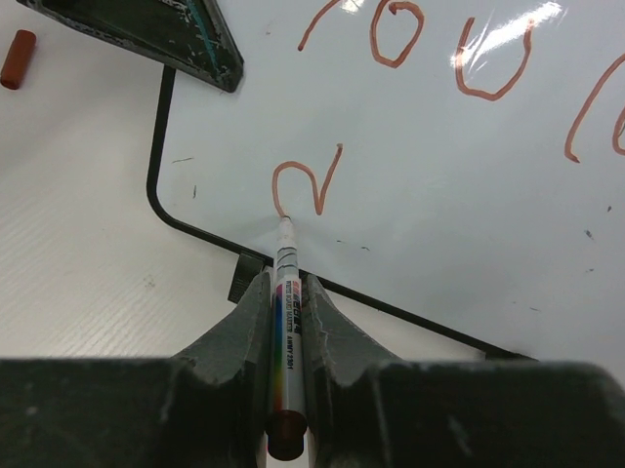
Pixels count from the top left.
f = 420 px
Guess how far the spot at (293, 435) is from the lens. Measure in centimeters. 8.9 cm.
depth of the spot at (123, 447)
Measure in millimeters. 30 mm.
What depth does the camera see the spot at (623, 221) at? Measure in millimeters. 188 mm.
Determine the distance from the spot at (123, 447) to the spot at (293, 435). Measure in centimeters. 6.5 cm.
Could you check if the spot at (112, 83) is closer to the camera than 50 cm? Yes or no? Yes.
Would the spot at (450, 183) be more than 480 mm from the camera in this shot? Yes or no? No.
